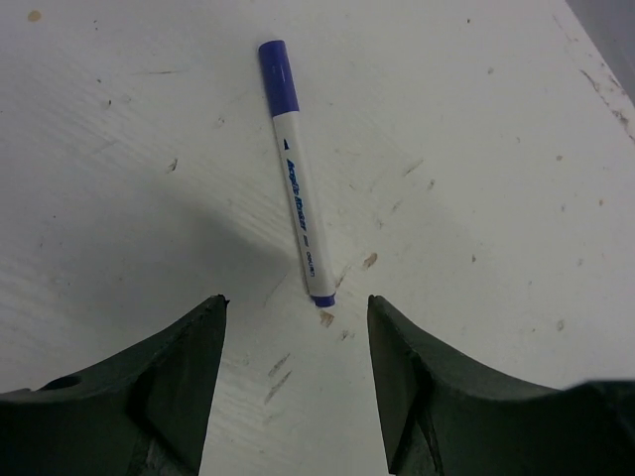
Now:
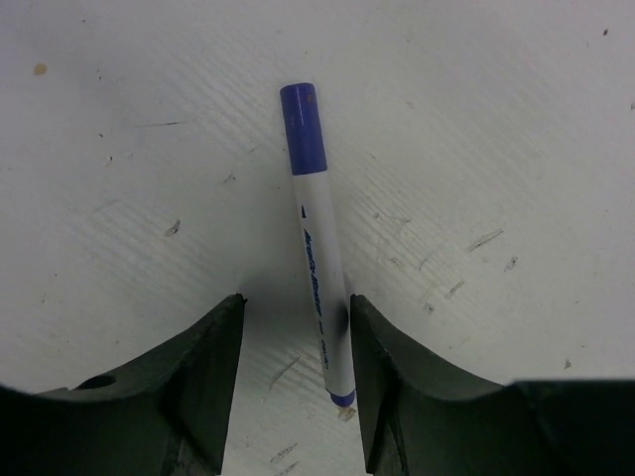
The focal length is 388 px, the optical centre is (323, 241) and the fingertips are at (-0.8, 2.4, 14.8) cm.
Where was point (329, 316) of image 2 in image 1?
[312, 230]
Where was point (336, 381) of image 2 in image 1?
[320, 285]
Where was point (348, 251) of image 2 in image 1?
[319, 179]
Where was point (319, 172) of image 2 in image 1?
[295, 111]
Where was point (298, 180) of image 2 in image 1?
[280, 118]
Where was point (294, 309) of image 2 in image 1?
[280, 234]
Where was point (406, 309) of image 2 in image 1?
[364, 225]
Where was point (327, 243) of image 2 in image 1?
[306, 170]
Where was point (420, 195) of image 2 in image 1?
[365, 134]
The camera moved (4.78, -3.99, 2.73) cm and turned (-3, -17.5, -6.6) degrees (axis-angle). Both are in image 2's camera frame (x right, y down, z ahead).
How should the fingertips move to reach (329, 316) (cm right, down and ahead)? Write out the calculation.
Match in image 1: (312, 230)
Lens distortion: small
Corrected for the turn = (312, 230) rotated by (3, 17.5, 6.6) degrees = (436, 214)
Parallax in x = 436 − 329 = 107 px
Pixels from centre = 436 − 323 = 113 px
Depth = (focal length × move right − pixels from centre × move ahead) ÷ parallax = (388 × 4.78 − 113 × 2.73) ÷ 107 = (1854.64 − 308.49) ÷ 107 = 1546.15 ÷ 107 = 14.5 cm
Right of the camera = (x − centre x) × depth ÷ focal length = (329 − 323) × 14.5 ÷ 388 = 0.2 cm
Down from the camera = (y − centre y) × depth ÷ focal length = (316 − 241) × 14.5 ÷ 388 = 2.8 cm
Offset = (right, down, depth) − fingertips = (0.2, 2.8, 14.5) − (-0.8, 2.4, 14.8) = (1.0, 0.4, -0.3) cm
Between the fingers? yes
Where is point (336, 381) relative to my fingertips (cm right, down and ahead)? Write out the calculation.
Match in image 1: (320, 285)
Lens distortion: small
Corrected for the turn = (320, 285) rotated by (3, 17.5, 6.6) degrees = (437, 272)
Parallax in y = 272 − 381 = -109 px
Pixels from centre = 272 − 241 = 31 px
Depth = (focal length × move down − pixels from centre × move ahead) ÷ parallax = (388 × (-3.99) − 31 × 2.73) ÷ (-109) = (-1548.12 − 84.63) ÷ (-109) = -1632.75 ÷ (-109) = 15.0 cm
Right of the camera = (x − centre x) × depth ÷ focal length = (336 − 323) × 15.0 ÷ 388 = 0.5 cm
Down from the camera = (y − centre y) × depth ÷ focal length = (381 − 241) × 15.0 ÷ 388 = 5.4 cm
Offset = (right, down, depth) − fingertips = (0.5, 5.4, 15.0) − (-0.8, 2.4, 14.8) = (1.3, 3.0, 0.2) cm
Between the fingers? no
